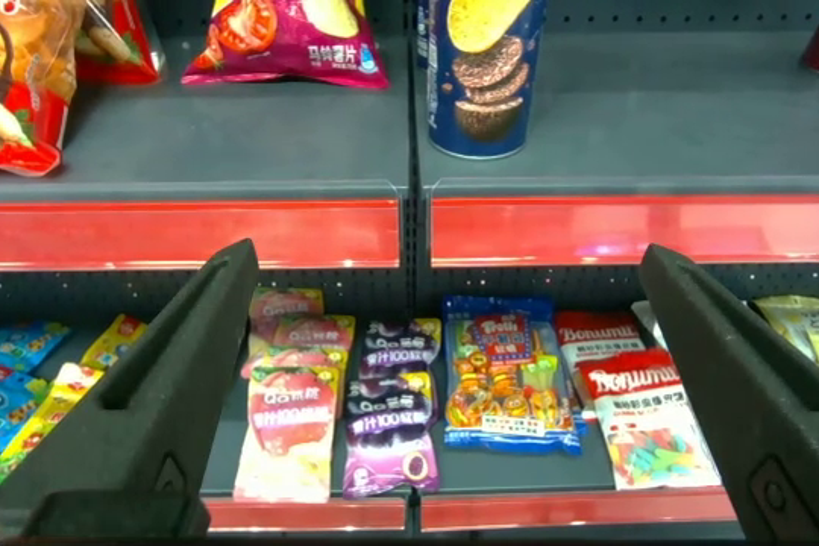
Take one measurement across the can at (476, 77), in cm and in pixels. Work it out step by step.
Actual size ~ 6.3 cm
Endpoints: (426, 75), (532, 80)
Size in pixels = sqrt((532 - 426)**2 + (80 - 75)**2) = 106 px
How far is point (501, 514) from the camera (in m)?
0.57
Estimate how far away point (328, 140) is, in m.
0.33
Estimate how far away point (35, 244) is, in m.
0.29
